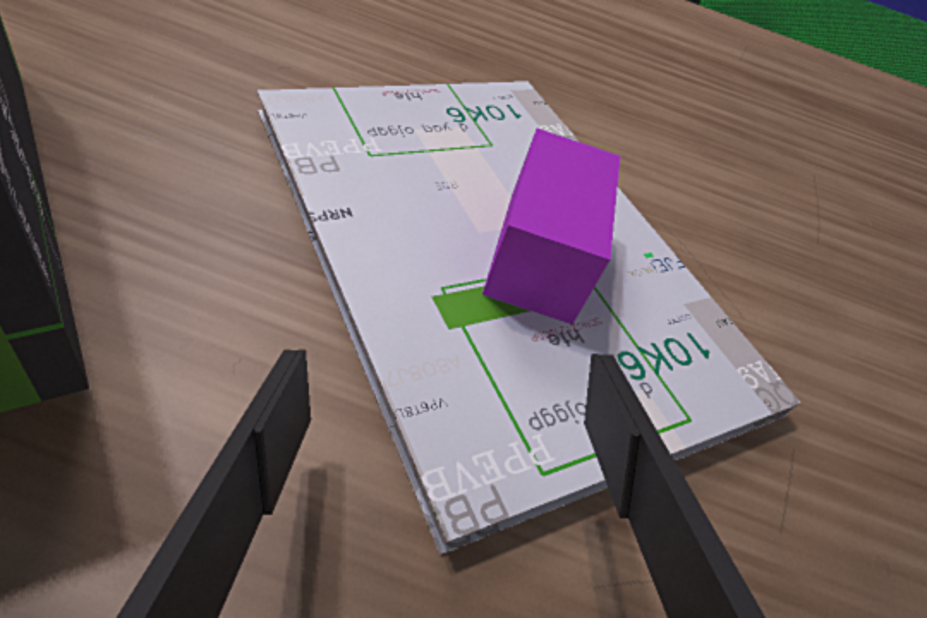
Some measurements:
lateral correction for the block located at 557,229	right
sideways and up-down TCP shift to the surface at 57,126 (centimeters; use signs: + is right and down)	-14, -5
L/R of the surface at 634,114 w.r.t. gripper	right
the book located at 471,352 forward distance from tips along the approach axis (centimeters)	3
lateral and vertical TCP move to the surface at 433,52 (centimeters; positive means right and down)	-1, -8
